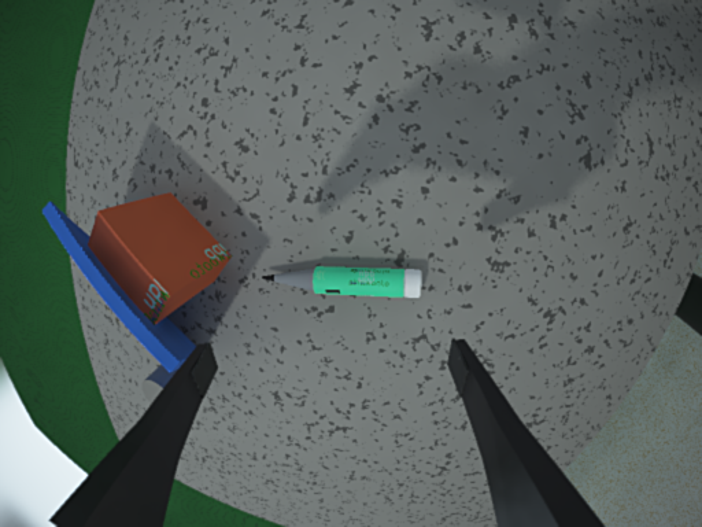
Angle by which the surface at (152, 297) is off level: 0°
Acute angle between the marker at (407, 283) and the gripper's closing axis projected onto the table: 0°
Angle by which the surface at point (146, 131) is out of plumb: 90°
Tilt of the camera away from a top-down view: 21°
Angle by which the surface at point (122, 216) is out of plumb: 0°
